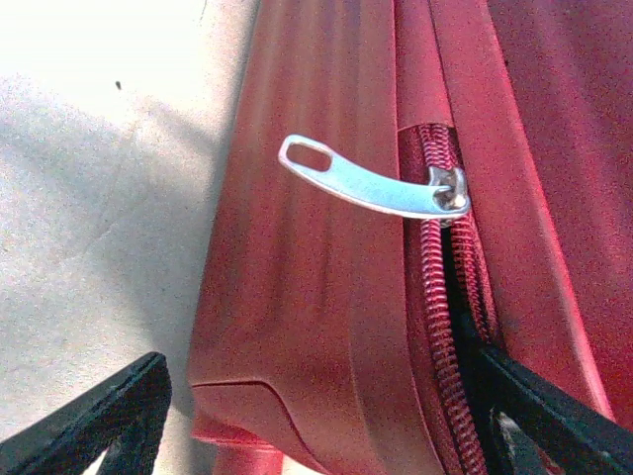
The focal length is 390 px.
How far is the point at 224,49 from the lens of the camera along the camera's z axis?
0.241 m

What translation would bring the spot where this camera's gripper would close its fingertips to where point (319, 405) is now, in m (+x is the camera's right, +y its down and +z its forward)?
(0.000, 0.009, 0.001)

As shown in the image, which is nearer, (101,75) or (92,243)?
(92,243)

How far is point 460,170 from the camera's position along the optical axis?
100 mm

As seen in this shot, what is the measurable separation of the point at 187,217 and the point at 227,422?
0.316 feet

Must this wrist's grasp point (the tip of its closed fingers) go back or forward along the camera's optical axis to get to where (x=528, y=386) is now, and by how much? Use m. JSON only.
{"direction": "back", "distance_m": 0.024}

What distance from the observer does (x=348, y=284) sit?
0.101 m

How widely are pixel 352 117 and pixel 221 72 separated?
139 mm

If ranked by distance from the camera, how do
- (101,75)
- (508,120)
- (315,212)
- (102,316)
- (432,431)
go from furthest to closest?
(101,75) > (102,316) > (315,212) > (508,120) > (432,431)

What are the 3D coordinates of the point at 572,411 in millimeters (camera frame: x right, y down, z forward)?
(41, 28, 62)

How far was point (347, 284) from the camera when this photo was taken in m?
0.101

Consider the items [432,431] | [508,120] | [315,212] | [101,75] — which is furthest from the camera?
[101,75]

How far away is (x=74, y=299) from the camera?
0.140 meters

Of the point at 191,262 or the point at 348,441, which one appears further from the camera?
the point at 191,262

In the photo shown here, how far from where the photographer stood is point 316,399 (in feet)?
0.320

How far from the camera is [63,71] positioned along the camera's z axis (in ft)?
0.532

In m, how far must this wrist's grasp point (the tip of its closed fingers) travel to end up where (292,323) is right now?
0.020

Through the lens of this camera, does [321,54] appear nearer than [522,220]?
No

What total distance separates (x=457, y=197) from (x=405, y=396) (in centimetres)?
4.8

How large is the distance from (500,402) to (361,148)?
0.248 feet

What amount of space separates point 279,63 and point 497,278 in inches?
5.93

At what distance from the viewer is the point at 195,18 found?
9.06 inches

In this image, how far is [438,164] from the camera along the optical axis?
0.101 metres

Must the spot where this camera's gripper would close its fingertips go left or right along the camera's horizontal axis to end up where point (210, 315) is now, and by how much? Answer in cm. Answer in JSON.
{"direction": "left", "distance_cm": 4.1}

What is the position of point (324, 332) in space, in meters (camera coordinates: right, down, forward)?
(0.002, 0.025, 0.101)

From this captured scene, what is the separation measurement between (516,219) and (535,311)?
0.022 m

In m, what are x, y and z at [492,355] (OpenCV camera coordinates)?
(0.039, 0.026, 0.086)
